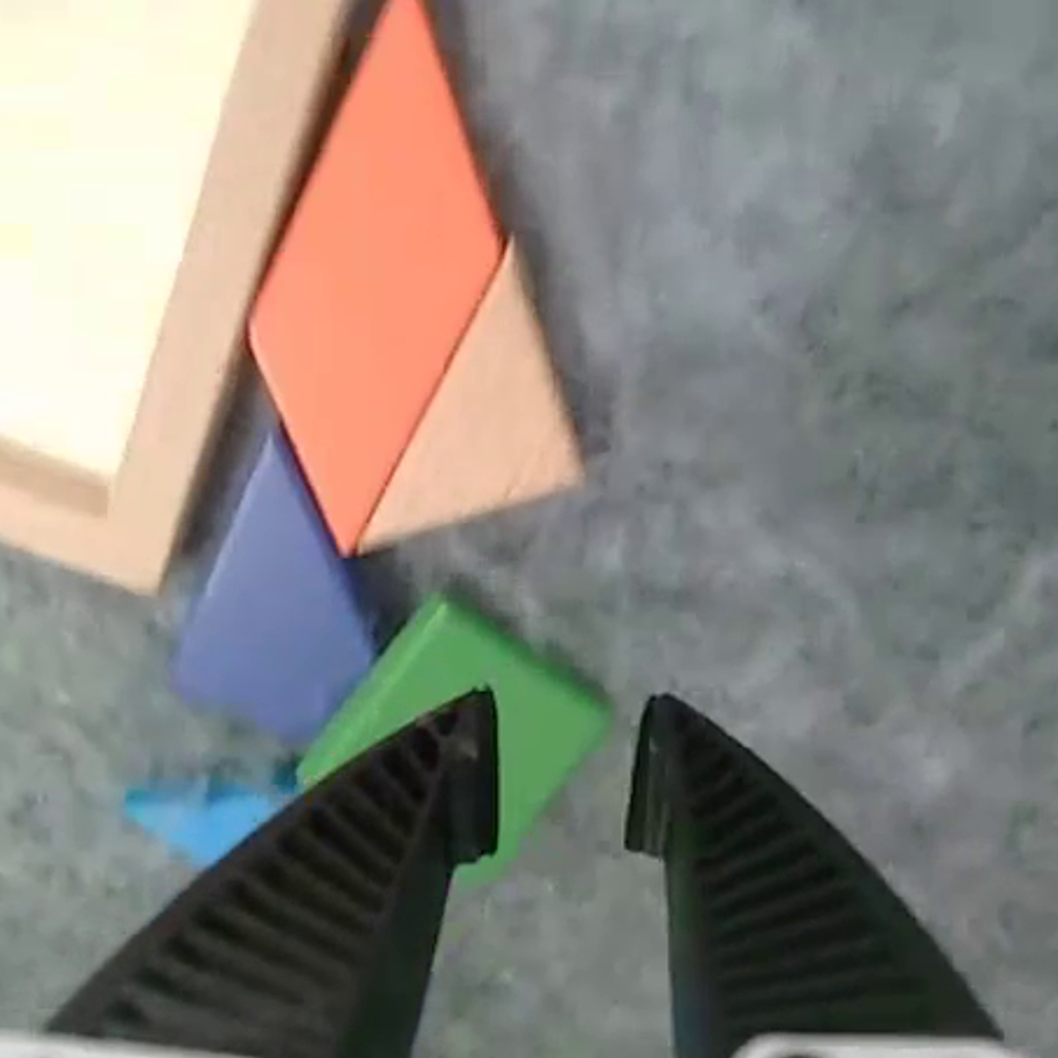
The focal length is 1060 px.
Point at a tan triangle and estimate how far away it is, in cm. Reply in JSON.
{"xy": [491, 442], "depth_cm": 14.4}
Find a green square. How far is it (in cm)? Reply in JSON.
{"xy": [521, 683], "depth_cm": 15.8}
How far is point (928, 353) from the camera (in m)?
0.144
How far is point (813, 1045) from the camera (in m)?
0.077
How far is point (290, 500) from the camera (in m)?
0.148
